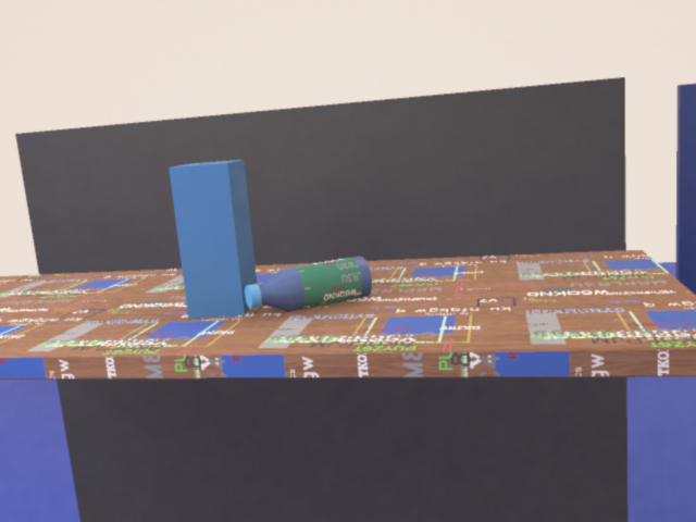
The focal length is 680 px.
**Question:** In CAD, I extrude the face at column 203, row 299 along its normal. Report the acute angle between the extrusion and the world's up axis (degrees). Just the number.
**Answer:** 90

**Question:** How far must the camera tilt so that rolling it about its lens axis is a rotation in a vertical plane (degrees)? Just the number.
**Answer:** 11

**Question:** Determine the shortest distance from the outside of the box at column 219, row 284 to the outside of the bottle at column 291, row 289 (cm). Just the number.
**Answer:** 0.6

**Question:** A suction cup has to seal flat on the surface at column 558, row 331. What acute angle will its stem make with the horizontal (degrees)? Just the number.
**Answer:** 90

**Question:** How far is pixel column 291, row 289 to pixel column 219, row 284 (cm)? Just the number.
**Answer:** 10.1

